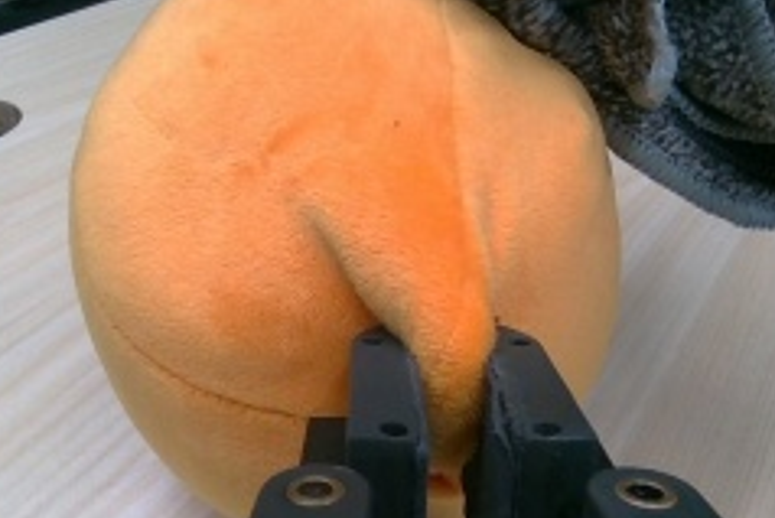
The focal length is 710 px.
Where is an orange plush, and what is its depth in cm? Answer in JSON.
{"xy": [343, 167], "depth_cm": 9.7}
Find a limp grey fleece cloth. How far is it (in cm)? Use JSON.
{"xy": [685, 34], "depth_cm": 14.4}
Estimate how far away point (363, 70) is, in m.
0.109
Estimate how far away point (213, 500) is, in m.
0.134
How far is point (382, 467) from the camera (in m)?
0.078
